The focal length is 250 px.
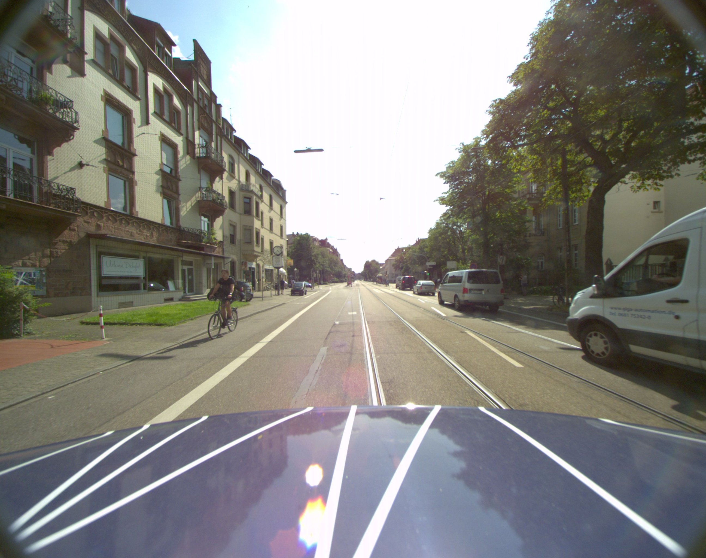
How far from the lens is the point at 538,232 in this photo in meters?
26.9

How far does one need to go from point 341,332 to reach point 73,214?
13.0 metres

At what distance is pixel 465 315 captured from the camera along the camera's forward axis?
36.1 feet

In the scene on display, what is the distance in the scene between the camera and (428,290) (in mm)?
23322

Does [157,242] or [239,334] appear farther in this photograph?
[157,242]

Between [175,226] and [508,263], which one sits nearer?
[175,226]

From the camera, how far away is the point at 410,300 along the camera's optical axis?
18.6m

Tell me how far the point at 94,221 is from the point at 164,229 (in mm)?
4217

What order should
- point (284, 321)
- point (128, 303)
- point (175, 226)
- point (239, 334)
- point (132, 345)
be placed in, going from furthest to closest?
point (175, 226) > point (128, 303) > point (284, 321) > point (239, 334) > point (132, 345)

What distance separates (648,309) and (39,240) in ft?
57.9

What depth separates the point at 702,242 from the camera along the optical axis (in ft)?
9.62

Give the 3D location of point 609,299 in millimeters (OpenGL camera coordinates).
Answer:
(4018, -285, -3904)

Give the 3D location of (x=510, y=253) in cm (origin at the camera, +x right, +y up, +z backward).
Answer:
(1614, 290, -2572)

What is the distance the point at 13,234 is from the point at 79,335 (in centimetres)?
535

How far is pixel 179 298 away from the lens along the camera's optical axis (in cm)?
1712

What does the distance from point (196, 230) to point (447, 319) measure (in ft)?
62.4

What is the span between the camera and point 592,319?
14.1ft

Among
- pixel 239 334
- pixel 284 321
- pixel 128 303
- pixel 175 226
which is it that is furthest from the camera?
pixel 175 226

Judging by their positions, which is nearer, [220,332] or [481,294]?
[220,332]

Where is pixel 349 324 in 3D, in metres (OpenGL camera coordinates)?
(-0.20, -1.60, -9.21)

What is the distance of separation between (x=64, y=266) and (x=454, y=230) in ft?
153

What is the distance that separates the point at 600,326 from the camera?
13.6 ft

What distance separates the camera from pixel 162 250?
15654 millimetres
